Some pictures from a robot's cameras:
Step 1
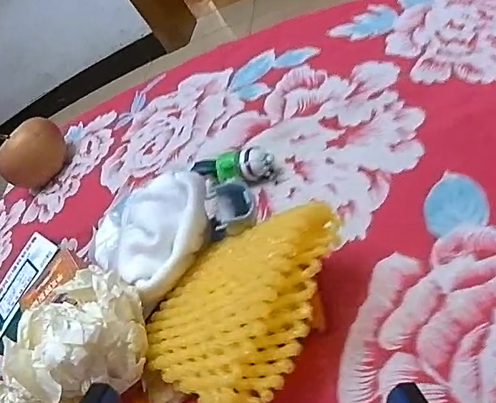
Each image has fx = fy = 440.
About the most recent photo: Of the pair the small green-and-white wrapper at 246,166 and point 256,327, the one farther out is the small green-and-white wrapper at 246,166.
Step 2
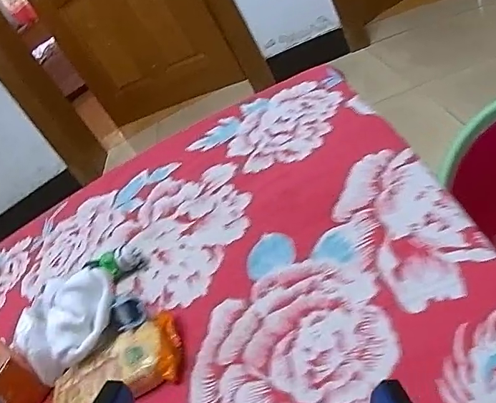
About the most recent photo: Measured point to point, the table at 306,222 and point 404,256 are 7.4 centimeters apart.
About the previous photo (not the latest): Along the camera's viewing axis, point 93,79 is 198.0 centimeters out.
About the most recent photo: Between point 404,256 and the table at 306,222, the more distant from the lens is the table at 306,222.
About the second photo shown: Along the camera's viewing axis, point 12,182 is 188.6 centimeters out.
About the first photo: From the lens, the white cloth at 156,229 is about 18.8 centimeters away.
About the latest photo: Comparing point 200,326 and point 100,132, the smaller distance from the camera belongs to point 200,326.
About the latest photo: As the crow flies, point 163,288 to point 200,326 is 5.2 centimeters.
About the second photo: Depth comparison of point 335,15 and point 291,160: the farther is point 335,15.
